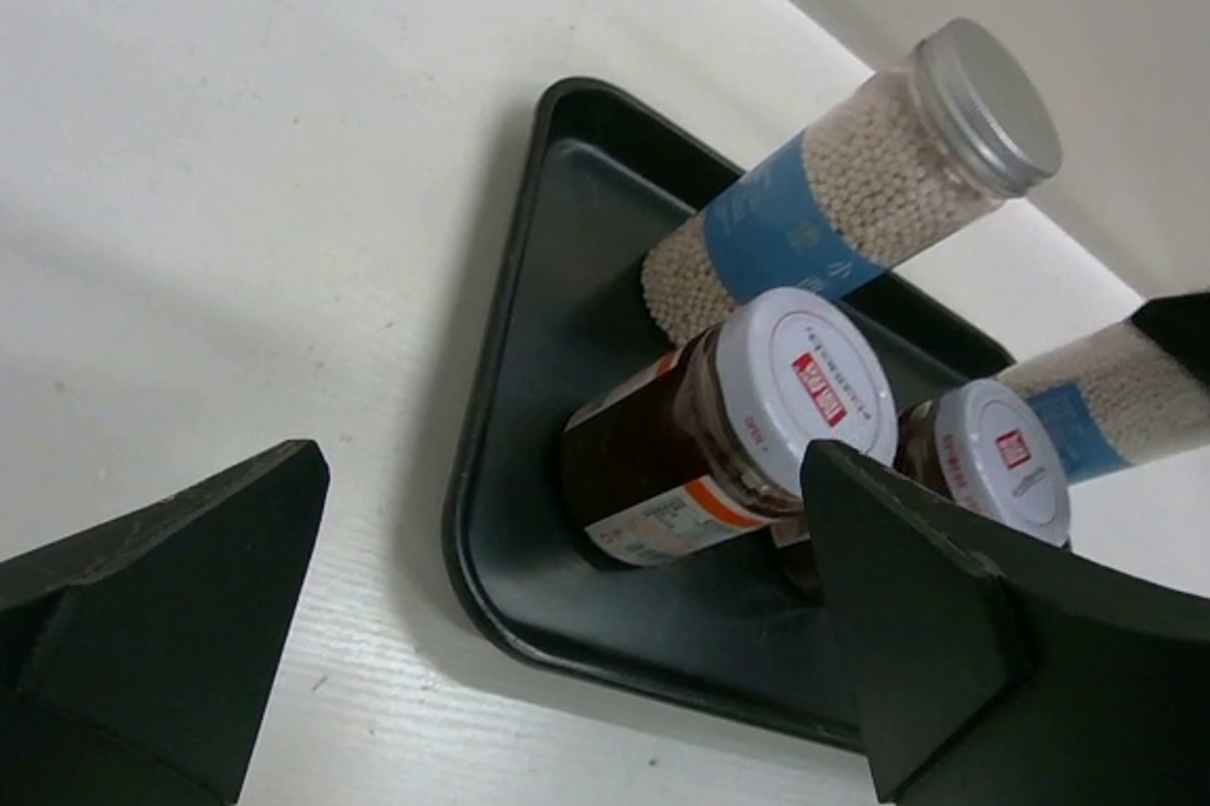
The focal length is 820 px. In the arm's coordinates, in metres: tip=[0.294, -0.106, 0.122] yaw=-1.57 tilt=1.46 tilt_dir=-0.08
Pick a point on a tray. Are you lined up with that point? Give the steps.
Tray: pixel (712, 634)
Spot straight below the gripper: (337, 595)
Error right in the picture: about 0.136 m
Error up in the picture: about 0.008 m (measured in the arm's xy plane; from this camera angle, the point appears below the landing spot)
Picture right, in the arm's axes = (cos(yaw), sin(yaw)) = (cos(-1.57), sin(-1.57)) = (0.001, -1.000)
Picture up, in the arm's axes = (-sin(yaw), cos(yaw)) = (1.000, 0.001)
Move = error right * picture right + error up * picture up = 0.136 * (0.001, -1.000) + 0.008 * (1.000, 0.001) = (0.008, -0.136) m
Goal = tip + move = (0.294, -0.106) + (0.008, -0.136) = (0.302, -0.242) m
Distance to move = sqrt(0.008^2 + (-0.136)^2) = 0.136 m
Lined up (within 0.02 m)? 0.136 >= 0.02, so no
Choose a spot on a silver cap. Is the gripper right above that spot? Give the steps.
Silver cap: pixel (977, 97)
Spot straight below the gripper: (337, 595)
Error right in the picture: about 0.109 m
Error up in the picture: about 0.125 m
Picture right, in the arm's axes = (cos(yaw), sin(yaw)) = (cos(-1.57), sin(-1.57)) = (0.001, -1.000)
Picture up, in the arm's axes = (-sin(yaw), cos(yaw)) = (1.000, 0.001)
Move = error right * picture right + error up * picture up = 0.109 * (0.001, -1.000) + 0.125 * (1.000, 0.001) = (0.125, -0.109) m
Goal = tip + move = (0.294, -0.106) + (0.125, -0.109) = (0.419, -0.215) m
Distance to move = sqrt(0.125^2 + (-0.109)^2) = 0.166 m
Lined up (within 0.02 m)? 0.166 >= 0.02, so no
